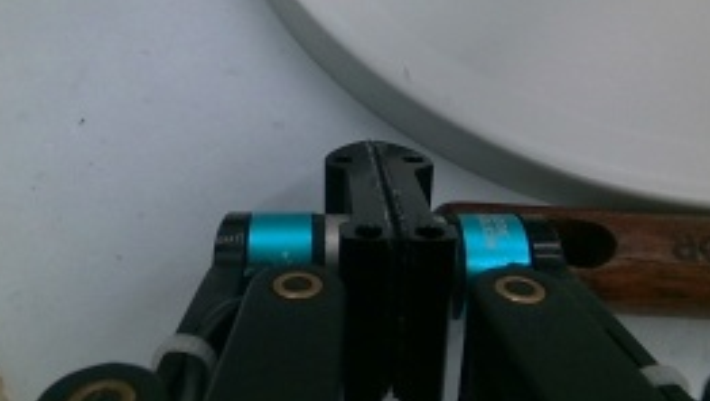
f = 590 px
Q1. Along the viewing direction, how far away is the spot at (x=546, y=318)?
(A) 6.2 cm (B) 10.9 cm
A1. (A)

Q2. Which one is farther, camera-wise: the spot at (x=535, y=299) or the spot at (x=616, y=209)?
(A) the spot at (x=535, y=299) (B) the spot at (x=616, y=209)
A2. (B)

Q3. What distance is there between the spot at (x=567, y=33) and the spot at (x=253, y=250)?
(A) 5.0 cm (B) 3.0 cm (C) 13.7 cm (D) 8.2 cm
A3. (D)

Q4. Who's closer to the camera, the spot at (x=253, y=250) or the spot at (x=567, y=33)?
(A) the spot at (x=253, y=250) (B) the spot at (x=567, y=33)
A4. (A)

